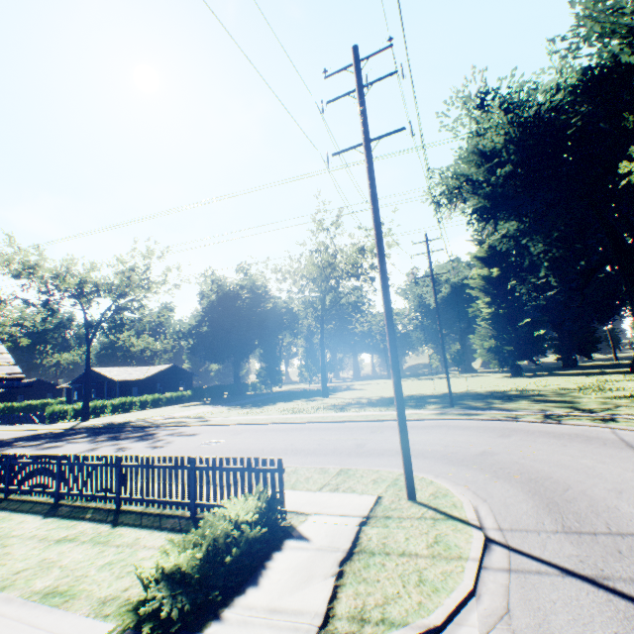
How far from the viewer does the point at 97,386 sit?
5572 cm

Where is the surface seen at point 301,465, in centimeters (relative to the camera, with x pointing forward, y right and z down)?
(1079, -52, 504)

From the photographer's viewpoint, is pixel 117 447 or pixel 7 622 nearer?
pixel 7 622

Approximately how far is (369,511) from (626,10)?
23.1 m

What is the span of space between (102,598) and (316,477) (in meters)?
5.33

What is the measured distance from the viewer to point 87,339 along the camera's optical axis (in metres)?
37.1

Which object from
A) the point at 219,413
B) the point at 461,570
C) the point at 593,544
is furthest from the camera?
the point at 219,413

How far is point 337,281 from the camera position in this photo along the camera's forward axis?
44750 mm

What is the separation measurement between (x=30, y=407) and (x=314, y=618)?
77390 mm

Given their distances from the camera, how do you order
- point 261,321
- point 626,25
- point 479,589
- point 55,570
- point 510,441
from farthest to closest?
point 261,321, point 626,25, point 510,441, point 55,570, point 479,589

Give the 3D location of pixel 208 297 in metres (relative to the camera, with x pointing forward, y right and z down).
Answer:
(54.97, -18.81, -3.35)

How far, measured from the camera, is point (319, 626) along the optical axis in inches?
146

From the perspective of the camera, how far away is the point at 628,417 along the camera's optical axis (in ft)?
43.2

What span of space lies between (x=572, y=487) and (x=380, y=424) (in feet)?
34.4

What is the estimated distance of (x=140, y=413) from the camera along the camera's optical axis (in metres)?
38.2

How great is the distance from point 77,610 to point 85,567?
4.36ft

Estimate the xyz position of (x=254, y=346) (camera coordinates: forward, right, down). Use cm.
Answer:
(6700, -1330, 618)

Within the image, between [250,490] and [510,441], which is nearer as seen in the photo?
[250,490]

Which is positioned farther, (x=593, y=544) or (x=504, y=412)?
(x=504, y=412)

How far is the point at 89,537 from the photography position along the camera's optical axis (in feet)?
22.1

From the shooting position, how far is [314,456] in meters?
11.8

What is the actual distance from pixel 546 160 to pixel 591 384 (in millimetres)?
23221

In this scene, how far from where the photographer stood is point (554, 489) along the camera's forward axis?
277 inches
